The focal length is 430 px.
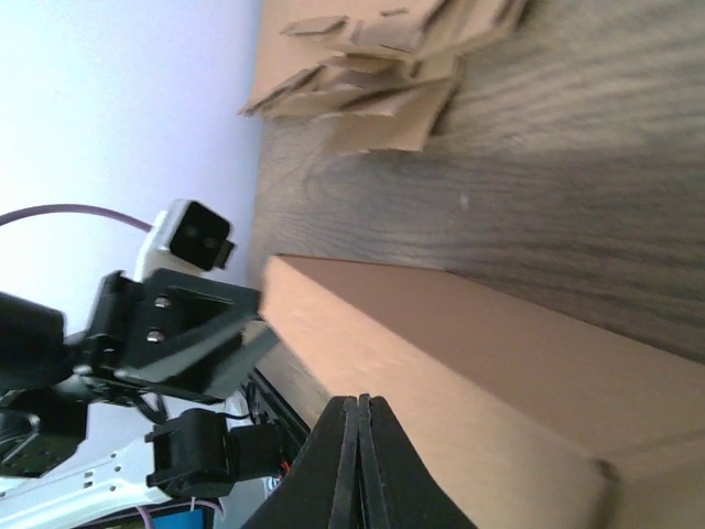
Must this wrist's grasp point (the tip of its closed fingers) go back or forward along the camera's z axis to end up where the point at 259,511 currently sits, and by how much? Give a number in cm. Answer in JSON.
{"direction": "back", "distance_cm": 4.3}

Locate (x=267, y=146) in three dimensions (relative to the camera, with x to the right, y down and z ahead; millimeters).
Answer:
(-135, -193, 698)

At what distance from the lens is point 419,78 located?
34.0 cm

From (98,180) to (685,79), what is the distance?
735 millimetres

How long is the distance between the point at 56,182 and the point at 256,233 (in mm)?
308

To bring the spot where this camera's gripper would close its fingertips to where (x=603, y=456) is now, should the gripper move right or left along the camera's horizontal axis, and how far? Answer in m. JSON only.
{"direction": "right", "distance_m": 0.047}

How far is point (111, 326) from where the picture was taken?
24.8 centimetres

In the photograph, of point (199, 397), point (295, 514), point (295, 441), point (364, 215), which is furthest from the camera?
point (295, 441)

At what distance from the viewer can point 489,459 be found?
0.319 ft

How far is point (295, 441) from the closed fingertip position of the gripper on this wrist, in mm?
445

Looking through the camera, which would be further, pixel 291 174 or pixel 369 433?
pixel 291 174

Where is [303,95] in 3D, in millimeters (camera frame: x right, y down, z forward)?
(-40, -145, 369)

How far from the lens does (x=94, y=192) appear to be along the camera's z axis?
2.214ft

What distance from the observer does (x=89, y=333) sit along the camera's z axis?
246 mm

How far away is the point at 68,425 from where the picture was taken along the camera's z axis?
315mm

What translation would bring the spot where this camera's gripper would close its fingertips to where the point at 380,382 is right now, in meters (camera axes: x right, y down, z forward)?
(0.008, 0.003, 0.040)

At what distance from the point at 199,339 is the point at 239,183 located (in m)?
0.59

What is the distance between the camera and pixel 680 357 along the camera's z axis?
18.1cm

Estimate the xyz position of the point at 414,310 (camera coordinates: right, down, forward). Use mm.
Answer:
(26, 18, 173)

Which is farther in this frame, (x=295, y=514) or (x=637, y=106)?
(x=637, y=106)

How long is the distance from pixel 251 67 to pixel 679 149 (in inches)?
28.71

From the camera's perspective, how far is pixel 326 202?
0.49 m

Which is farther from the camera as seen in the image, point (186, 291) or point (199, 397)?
point (199, 397)

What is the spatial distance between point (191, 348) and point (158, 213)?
560mm

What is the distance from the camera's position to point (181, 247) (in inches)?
11.55

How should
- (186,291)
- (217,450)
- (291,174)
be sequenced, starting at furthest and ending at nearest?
(291,174) > (217,450) > (186,291)

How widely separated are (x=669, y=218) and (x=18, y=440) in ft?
1.38
